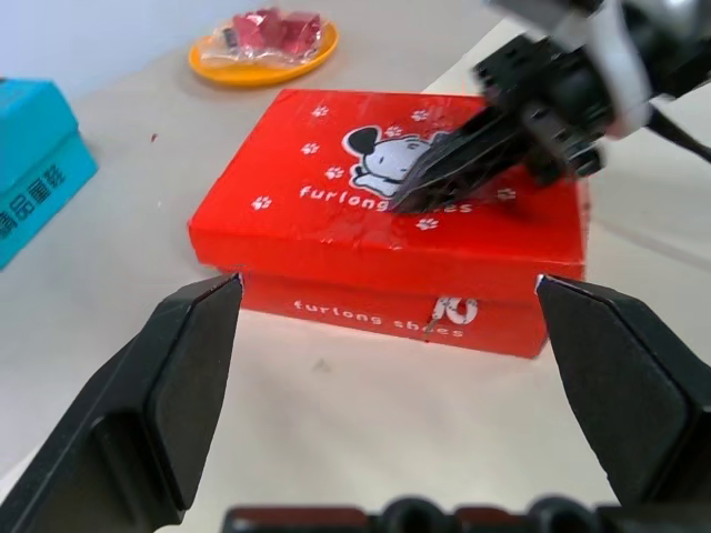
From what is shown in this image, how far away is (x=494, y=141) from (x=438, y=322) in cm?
9.7

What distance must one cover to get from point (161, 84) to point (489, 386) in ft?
1.66

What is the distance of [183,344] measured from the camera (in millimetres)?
68

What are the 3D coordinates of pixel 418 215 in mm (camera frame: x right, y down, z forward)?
(30, -25, 211)

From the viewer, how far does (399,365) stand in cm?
24.5

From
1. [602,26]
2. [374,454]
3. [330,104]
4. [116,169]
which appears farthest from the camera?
[116,169]

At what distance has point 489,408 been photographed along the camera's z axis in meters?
0.22

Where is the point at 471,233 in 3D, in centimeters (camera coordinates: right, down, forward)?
(5.3, -1.6, 20.0)

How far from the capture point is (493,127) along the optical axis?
189 mm

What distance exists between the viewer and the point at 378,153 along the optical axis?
0.25 meters

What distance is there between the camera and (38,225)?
0.35 meters

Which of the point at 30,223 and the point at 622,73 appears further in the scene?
the point at 30,223

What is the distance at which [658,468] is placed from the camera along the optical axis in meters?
0.06

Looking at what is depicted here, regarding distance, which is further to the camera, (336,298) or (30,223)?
(30,223)

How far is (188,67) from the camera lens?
1.773ft

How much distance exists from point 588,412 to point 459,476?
0.14 m

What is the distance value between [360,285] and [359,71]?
0.35m

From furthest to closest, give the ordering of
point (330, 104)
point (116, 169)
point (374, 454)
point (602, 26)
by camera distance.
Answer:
point (116, 169) > point (330, 104) > point (374, 454) > point (602, 26)

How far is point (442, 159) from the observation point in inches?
7.87

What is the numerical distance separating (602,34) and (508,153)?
0.181ft

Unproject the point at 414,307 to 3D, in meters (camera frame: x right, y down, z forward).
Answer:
(0.031, 0.020, 0.230)
